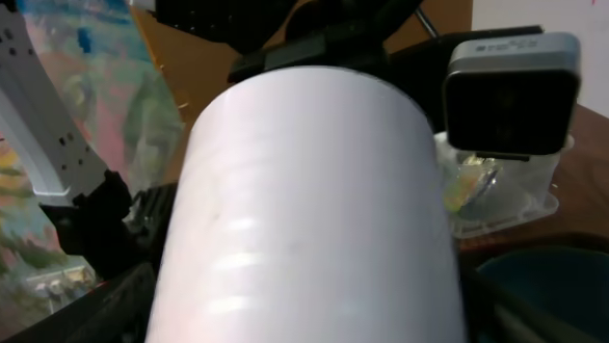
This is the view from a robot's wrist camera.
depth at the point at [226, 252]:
6.1cm
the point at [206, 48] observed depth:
85.2cm
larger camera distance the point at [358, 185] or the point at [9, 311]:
The point at [9, 311]
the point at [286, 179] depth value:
6.6cm
